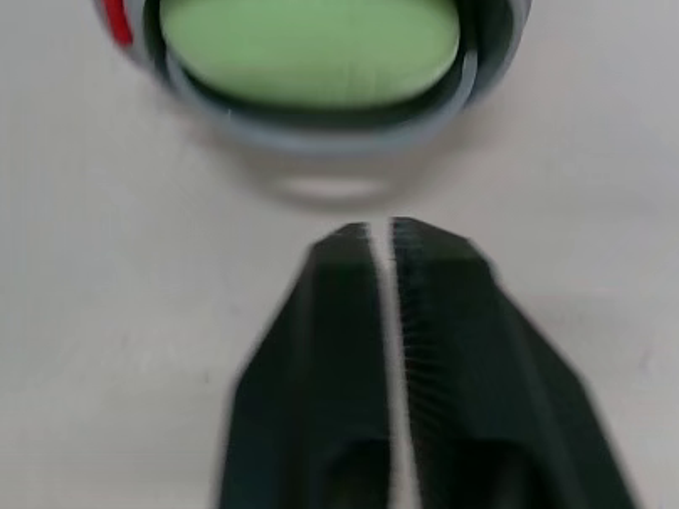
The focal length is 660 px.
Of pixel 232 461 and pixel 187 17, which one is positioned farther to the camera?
pixel 187 17

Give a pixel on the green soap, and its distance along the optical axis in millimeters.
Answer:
[308,39], 99 millimeters

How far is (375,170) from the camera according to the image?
13.6cm

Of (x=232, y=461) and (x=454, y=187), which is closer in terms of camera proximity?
(x=232, y=461)

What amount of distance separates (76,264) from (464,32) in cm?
8.4

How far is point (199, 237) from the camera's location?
13.1 cm

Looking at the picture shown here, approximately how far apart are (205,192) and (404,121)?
45 millimetres

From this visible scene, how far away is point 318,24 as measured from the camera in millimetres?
98

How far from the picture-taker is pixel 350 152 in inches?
4.45

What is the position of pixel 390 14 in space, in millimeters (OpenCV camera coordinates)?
(8, -37, 99)

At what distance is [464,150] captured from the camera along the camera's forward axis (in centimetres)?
13.6

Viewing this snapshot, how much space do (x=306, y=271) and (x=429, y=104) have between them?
45mm

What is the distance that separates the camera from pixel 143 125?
13.5cm

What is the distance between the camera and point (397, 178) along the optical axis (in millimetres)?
136

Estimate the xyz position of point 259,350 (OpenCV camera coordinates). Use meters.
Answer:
(-0.009, 0.011, 0.074)

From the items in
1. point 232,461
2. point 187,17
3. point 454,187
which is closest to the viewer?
point 232,461

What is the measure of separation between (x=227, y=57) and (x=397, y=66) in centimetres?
2.7

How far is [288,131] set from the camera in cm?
11.1
